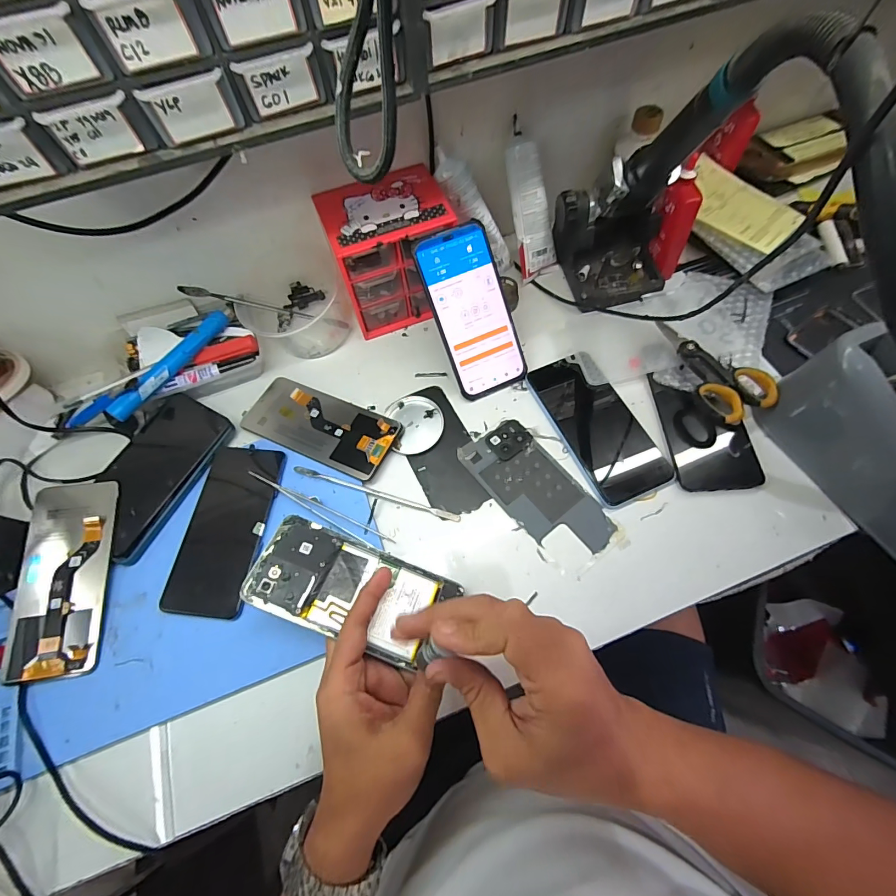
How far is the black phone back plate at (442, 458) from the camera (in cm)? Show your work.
Edges: (418, 391), (460, 514)
True size ~ 13.4 cm
Size in pixels = sqrt((460 - 418)**2 + (514 - 391)**2) = 130 px
Focal length ~ 420 px
Distance from the camera = focal length * true size / size in pixels = 420 * 13.4 / 130 = 43.3 cm
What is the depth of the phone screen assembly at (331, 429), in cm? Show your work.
Edges: (257, 399), (387, 455)
True size ~ 14.7 cm
Size in pixels = sqrt((387 - 257)**2 + (455 - 399)**2) = 142 px
Distance from the camera = focal length * true size / size in pixels = 420 * 14.7 / 142 = 43.5 cm
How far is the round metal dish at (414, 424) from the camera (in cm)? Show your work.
Edges: (415, 395), (415, 455)
True size ~ 6.3 cm
Size in pixels = 455 - 395 = 60 px
Distance from the camera = focal length * true size / size in pixels = 420 * 6.3 / 60 = 44.1 cm
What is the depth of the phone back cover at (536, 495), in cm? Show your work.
Edges: (482, 436), (596, 553)
True size ~ 15.8 cm
Size in pixels = sqrt((596 - 482)**2 + (553 - 436)**2) = 163 px
Distance from the camera = focal length * true size / size in pixels = 420 * 15.8 / 163 = 40.7 cm
